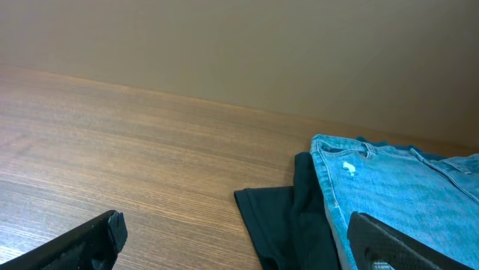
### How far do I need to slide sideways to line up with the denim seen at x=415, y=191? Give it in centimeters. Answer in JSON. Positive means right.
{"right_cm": 24.4}

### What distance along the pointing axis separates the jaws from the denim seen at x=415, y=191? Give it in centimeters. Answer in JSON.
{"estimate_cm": 19.9}

